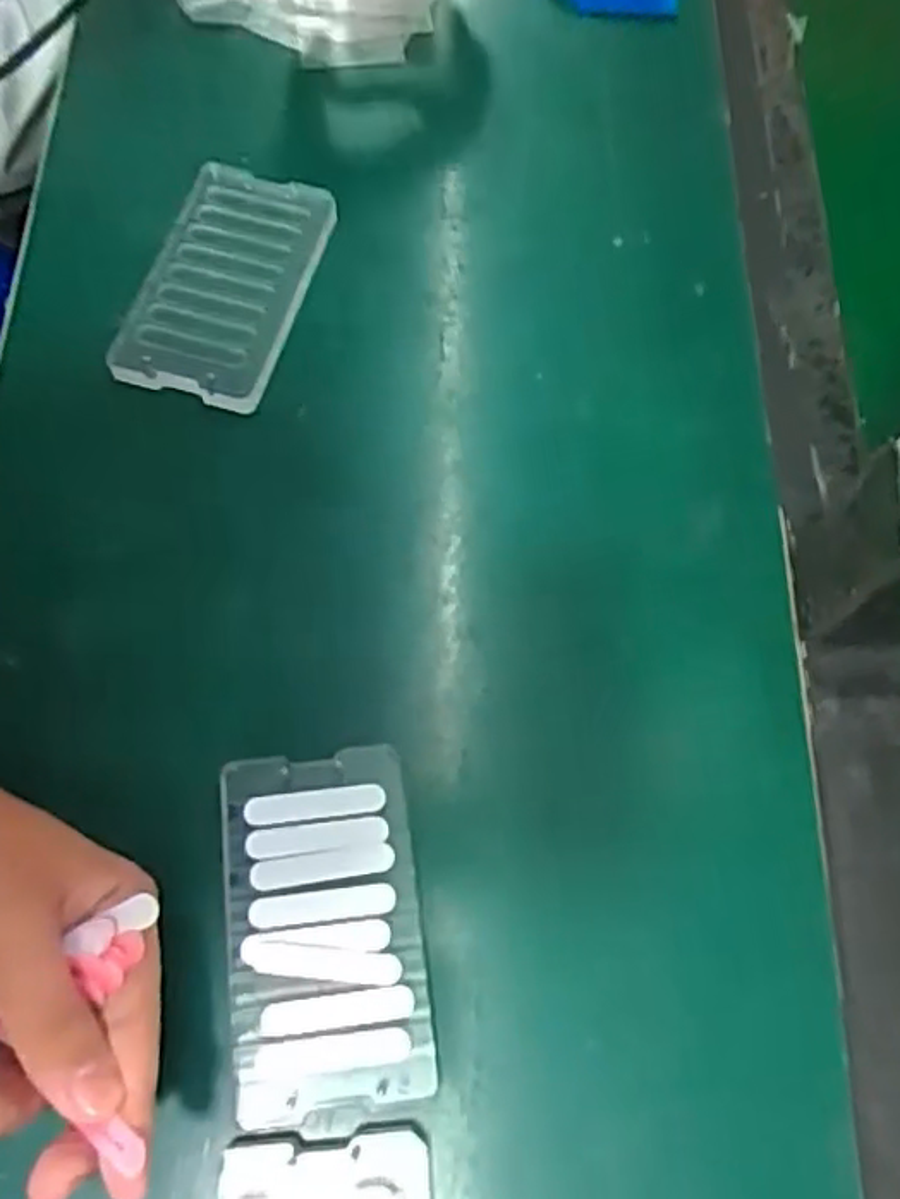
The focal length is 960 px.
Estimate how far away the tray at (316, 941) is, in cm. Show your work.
Edge pixels: (308, 761), (335, 1139)
Physical size ≈ 13.5 cm
Apparent size = √((335 - 308)² + (1139 - 761)²) = 379 px
Depth = focal length × physical size / apparent size = 960 × 13.5 / 379 = 34.2 cm
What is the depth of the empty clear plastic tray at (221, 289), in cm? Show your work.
Edge pixels: (269, 179), (178, 393)
Physical size ≈ 10.8 cm
Apparent size = √((269 - 178)² + (393 - 179)²) = 233 px
Depth = focal length × physical size / apparent size = 960 × 10.8 / 233 = 44.5 cm
